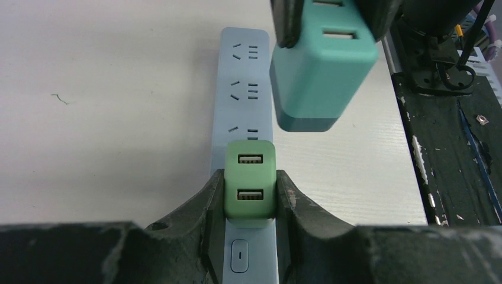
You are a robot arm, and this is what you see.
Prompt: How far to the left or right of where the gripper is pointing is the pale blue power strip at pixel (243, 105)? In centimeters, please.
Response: left: 0.7 cm

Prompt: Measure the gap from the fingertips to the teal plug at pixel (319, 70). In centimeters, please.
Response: 8.2 cm

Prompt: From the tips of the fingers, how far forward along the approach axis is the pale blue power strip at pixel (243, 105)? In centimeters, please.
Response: 6.7 cm

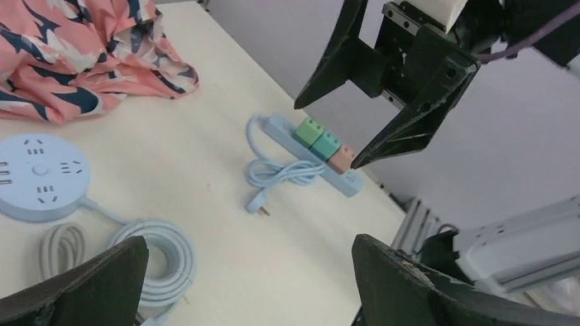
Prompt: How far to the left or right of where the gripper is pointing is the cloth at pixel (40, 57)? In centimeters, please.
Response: left: 25.0 cm

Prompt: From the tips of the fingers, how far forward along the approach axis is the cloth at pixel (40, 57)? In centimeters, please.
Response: 31.5 cm

